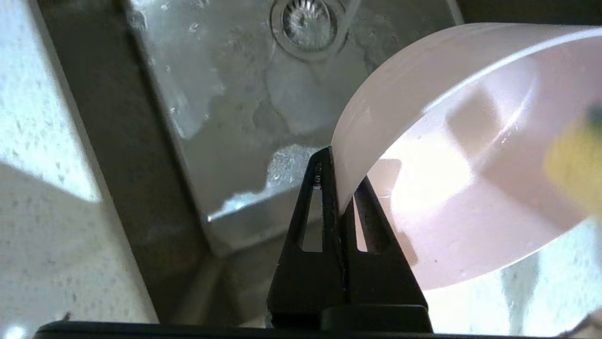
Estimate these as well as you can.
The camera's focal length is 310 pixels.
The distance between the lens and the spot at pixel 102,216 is 18.9 cm.
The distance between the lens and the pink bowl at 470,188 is 18.5 cm.
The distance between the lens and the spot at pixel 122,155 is 24.5 cm.
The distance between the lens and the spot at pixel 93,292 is 18.7 cm.
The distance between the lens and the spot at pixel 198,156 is 41.4 cm.
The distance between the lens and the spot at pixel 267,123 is 43.5 cm.
